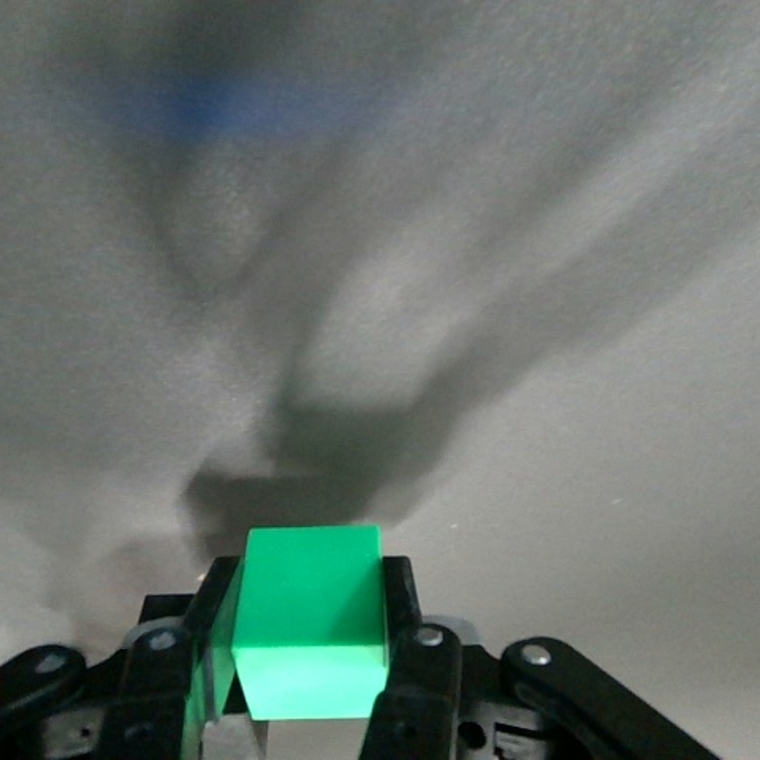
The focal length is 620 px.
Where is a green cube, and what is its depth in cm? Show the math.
Pixel: (309, 626)
Endpoints: (307, 527), (311, 717)
Size in pixels = √((311 - 307)² + (717 - 527)²) = 190 px
Actual size ≈ 4.3 cm
Depth = focal length · actual size / size in pixels = 620 · 4.3 / 190 = 14.0 cm
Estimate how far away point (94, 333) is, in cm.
15.0
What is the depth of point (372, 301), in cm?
14.0
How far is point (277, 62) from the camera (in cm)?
10.9
